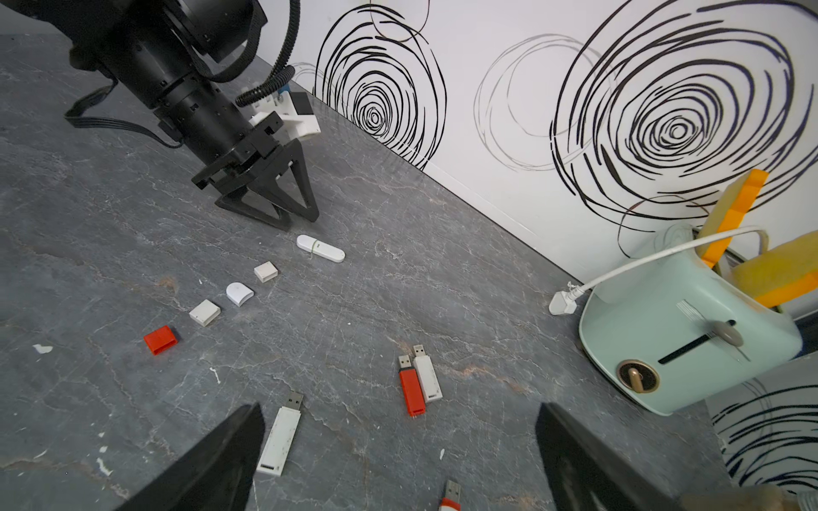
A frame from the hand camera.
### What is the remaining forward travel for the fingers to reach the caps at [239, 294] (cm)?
16.9 centimetres

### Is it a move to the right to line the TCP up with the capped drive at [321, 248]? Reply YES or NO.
NO

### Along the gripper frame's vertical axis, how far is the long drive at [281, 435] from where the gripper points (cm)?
down by 12.8 centimetres

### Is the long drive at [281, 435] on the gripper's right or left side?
left

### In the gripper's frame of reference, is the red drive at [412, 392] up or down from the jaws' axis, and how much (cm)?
down by 14.8 centimetres

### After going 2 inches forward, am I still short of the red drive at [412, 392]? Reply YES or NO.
YES

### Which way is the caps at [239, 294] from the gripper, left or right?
left

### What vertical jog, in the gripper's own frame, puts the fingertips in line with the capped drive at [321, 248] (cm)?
down by 6.2 centimetres

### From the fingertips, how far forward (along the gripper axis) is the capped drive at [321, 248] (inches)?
10.0 inches

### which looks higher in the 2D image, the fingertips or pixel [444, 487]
the fingertips

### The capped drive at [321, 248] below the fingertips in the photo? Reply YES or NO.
NO

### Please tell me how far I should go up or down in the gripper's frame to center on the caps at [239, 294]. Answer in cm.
down by 6.9 centimetres

